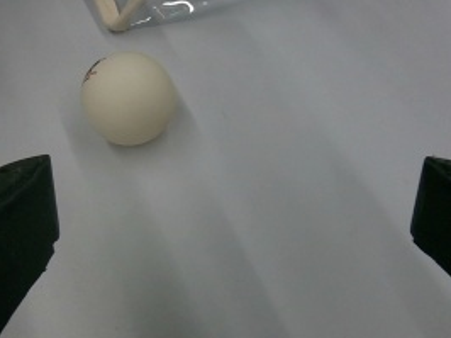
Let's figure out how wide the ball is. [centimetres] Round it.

around 4 cm

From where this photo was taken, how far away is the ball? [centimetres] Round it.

around 14 cm

